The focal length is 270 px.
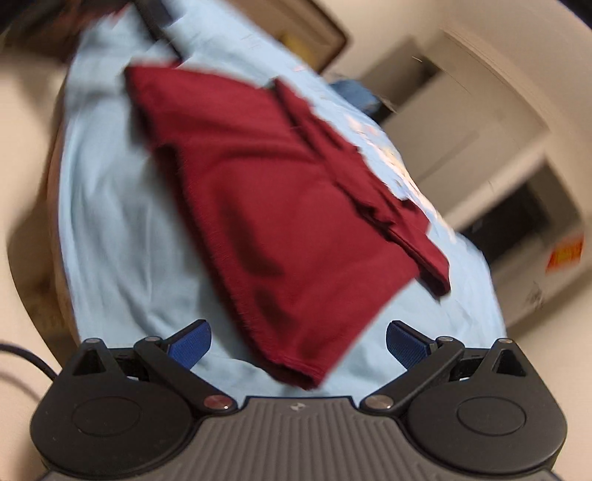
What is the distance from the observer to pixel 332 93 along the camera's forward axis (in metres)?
1.337

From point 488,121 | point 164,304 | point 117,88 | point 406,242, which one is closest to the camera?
point 164,304

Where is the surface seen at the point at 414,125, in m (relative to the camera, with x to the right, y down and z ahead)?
(1.299, -1.469, 2.662)

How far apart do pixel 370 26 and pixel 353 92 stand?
0.793m

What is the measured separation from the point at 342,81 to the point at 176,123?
9.716 feet

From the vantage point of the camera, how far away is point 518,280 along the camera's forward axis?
6.878 ft

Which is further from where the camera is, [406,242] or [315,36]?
[315,36]

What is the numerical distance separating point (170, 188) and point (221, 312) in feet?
0.319

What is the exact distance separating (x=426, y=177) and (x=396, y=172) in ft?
6.076

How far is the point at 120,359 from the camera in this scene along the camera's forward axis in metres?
0.074

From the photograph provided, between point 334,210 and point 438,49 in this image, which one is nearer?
point 334,210

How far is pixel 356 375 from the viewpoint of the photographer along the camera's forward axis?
0.583ft

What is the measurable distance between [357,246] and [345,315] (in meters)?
0.106

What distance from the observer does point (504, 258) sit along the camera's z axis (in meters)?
3.354

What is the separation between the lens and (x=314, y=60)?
1.904 m

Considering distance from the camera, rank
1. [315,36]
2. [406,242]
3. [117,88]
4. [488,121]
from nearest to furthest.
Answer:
[117,88] < [406,242] < [315,36] < [488,121]

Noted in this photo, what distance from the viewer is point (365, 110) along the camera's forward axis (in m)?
2.533

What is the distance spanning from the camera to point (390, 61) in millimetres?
2502

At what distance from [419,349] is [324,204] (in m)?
0.195

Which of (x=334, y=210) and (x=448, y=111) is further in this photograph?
(x=448, y=111)

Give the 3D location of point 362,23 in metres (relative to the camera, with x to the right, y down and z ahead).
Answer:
(0.618, -2.263, 1.907)

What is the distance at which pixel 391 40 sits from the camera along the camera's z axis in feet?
7.190

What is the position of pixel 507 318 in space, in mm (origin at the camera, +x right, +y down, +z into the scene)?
(1705, 507, 1734)
